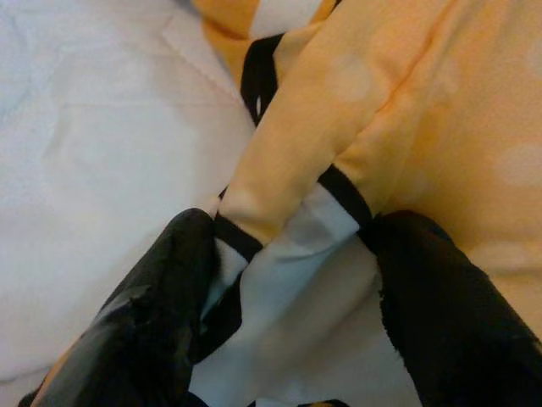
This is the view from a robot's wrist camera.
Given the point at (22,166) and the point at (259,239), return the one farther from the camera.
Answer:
the point at (22,166)
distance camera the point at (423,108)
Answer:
3.2 in
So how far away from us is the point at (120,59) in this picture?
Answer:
5.0 in
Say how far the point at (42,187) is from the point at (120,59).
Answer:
2.1 in
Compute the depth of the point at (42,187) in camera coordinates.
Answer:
4.3 in
